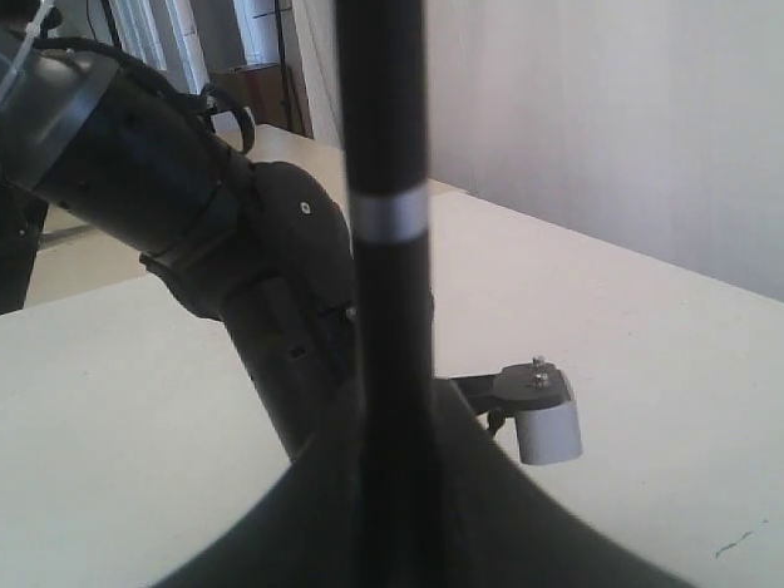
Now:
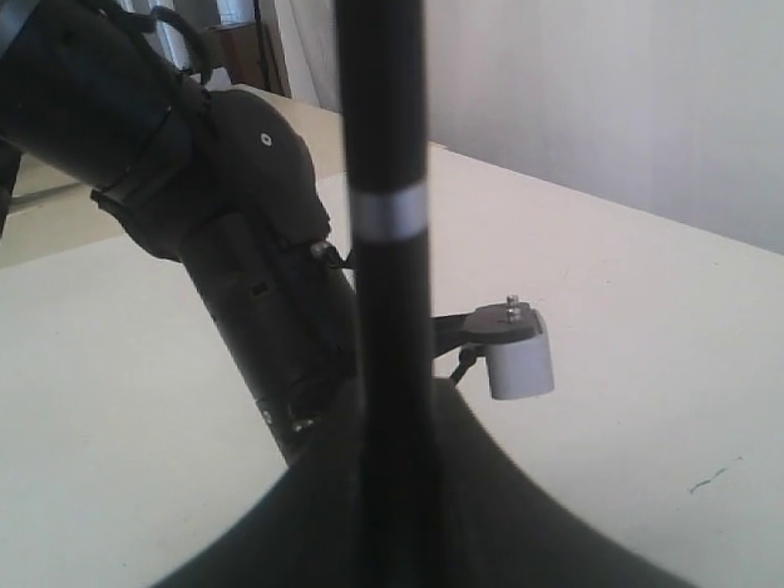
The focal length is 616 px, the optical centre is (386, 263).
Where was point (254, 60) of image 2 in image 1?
[277, 101]
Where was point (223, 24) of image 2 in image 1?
[248, 65]
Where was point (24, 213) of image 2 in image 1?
[54, 250]
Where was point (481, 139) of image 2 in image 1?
[500, 184]
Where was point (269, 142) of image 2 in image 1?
[307, 210]
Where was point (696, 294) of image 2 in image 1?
[719, 348]
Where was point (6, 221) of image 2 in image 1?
[36, 258]
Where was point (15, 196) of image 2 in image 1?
[45, 232]
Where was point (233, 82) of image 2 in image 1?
[257, 121]
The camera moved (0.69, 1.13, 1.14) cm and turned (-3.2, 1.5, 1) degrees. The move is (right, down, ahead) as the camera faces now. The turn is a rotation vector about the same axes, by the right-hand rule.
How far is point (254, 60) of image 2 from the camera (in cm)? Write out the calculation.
In image 1: (277, 101)
Lens distortion: small
With the camera's turn undone = (277, 101) rotated by (3.2, -1.5, -1) degrees = (255, 65)
Disparity in y = 65 - 60 = 5 px, too small to triangulate
Estimated depth ~ 281.9 cm
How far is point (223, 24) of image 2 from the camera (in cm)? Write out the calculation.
In image 1: (248, 65)
Lens distortion: small
With the camera's turn undone = (248, 65) rotated by (3.2, -1.5, -1) degrees = (224, 28)
Disparity in y = 28 - 24 = 4 px, too small to triangulate
Estimated depth ~ 333.8 cm
